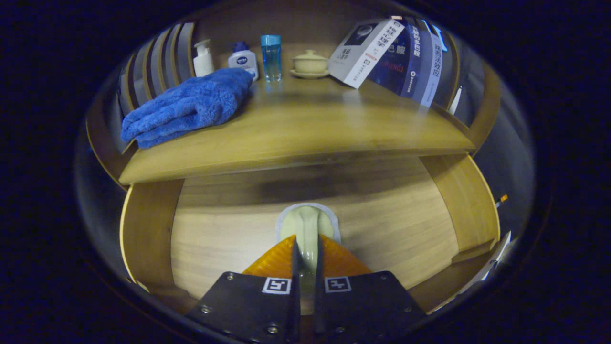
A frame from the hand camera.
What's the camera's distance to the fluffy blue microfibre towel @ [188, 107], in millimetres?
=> 101 millimetres
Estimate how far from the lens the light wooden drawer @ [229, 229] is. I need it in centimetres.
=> 18.4 centimetres
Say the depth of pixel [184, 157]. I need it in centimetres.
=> 11.4 centimetres
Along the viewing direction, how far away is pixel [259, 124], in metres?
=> 0.143 metres
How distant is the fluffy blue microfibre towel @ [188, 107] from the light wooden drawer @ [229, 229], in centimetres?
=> 17.9 centimetres
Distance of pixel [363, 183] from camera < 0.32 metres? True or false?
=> true
